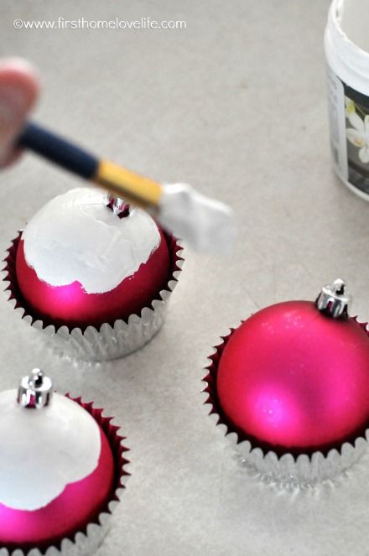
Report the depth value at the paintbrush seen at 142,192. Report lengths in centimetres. 50.6
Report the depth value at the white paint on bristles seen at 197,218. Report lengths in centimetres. 51.0
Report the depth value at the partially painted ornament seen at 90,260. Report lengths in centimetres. 69.7
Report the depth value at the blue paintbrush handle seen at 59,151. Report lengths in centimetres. 49.9
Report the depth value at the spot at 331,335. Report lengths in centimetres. 66.2
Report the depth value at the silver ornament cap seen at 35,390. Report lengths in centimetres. 63.7
